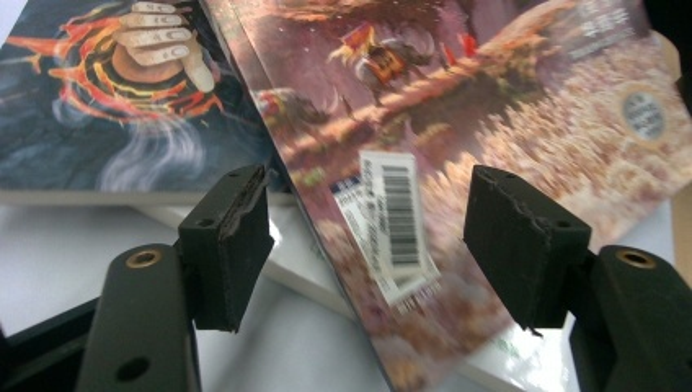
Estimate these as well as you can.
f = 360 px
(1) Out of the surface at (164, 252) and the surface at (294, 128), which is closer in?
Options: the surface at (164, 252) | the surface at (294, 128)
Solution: the surface at (164, 252)
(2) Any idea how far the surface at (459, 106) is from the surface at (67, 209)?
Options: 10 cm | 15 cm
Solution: 15 cm
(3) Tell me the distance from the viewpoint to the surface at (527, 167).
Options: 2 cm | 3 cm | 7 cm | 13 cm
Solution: 13 cm
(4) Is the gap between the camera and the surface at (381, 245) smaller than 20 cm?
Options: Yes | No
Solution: Yes
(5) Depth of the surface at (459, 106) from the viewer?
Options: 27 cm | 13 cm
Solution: 13 cm
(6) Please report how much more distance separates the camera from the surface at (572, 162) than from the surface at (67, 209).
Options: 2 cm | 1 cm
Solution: 2 cm
